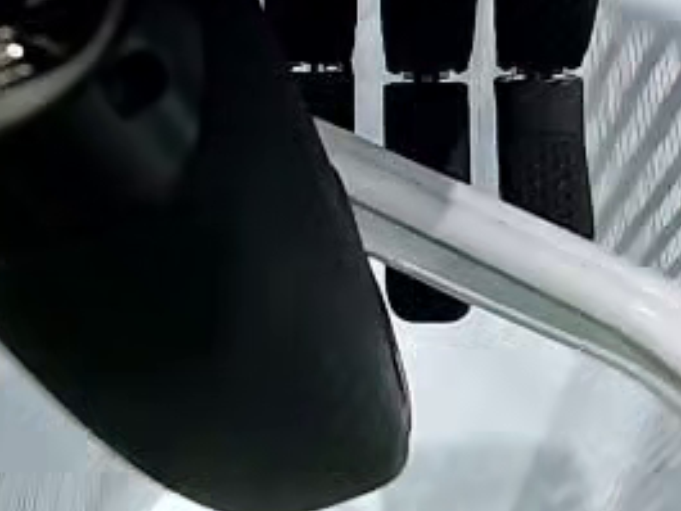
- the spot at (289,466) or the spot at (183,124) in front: spot at (183,124)
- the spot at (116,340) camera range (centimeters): 8
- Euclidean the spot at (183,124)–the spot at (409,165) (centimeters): 7
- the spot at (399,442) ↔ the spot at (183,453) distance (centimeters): 3
